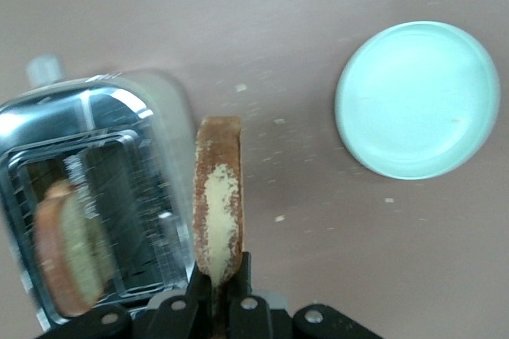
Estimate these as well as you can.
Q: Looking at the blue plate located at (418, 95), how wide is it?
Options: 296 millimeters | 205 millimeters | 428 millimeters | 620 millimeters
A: 205 millimeters
